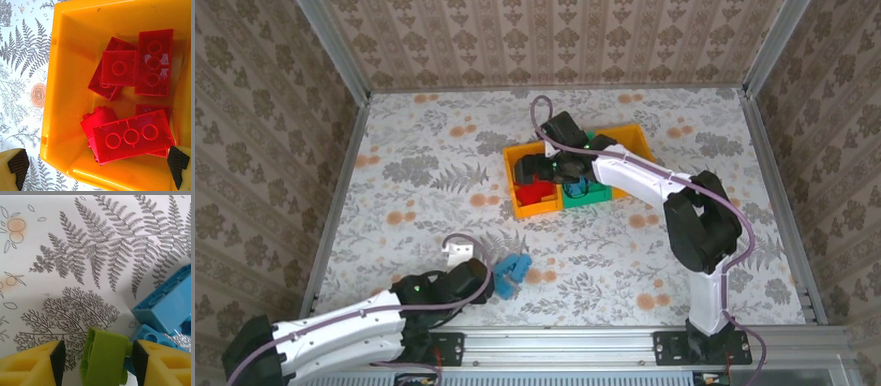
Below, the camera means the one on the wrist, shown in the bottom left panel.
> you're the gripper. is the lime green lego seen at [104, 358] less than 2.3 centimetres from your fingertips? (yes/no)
yes
